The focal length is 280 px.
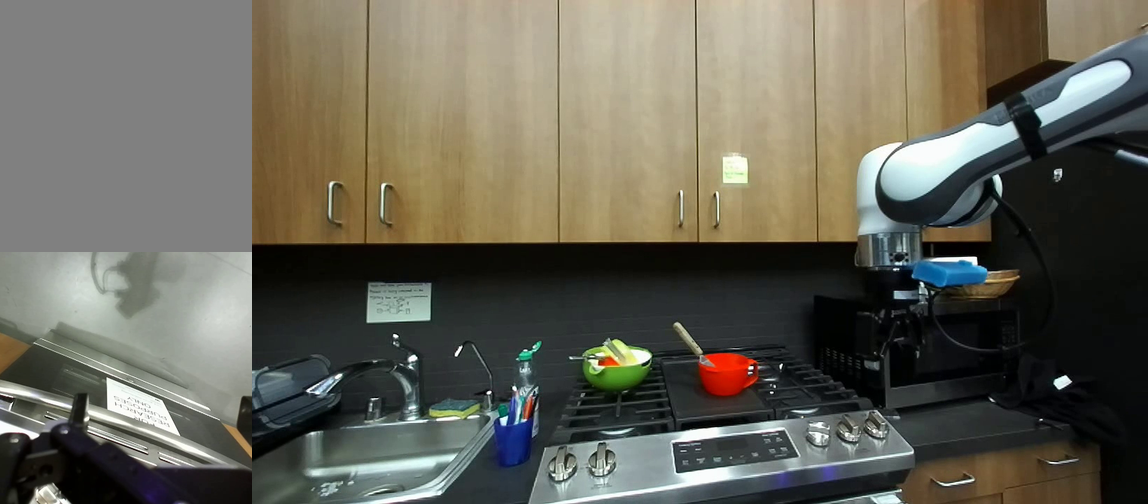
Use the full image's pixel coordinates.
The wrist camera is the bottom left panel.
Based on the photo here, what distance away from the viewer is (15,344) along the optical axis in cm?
115.9

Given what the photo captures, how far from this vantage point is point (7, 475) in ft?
0.287

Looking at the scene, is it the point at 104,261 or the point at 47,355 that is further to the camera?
the point at 104,261

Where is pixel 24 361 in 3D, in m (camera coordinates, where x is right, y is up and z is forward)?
(-0.287, 0.046, 0.768)

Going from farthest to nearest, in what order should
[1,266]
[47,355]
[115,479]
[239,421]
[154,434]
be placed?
[1,266]
[47,355]
[154,434]
[239,421]
[115,479]

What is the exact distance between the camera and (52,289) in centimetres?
123.3

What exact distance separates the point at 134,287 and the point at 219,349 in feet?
1.671

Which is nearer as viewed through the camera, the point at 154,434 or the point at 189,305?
the point at 154,434

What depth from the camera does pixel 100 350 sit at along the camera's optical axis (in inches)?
52.85

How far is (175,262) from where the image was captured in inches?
48.53

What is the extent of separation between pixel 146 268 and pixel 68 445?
1244 millimetres

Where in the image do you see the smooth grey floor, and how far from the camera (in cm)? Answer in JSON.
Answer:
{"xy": [193, 330], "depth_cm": 133.6}

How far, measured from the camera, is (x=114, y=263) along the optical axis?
3.998 feet

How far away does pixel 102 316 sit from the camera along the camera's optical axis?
1.290 meters

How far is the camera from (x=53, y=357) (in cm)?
92.4

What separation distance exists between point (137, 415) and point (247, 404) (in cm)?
61.7

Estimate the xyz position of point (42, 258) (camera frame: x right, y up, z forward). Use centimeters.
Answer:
(-36.3, 52.1, 118.8)

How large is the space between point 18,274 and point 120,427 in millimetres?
923
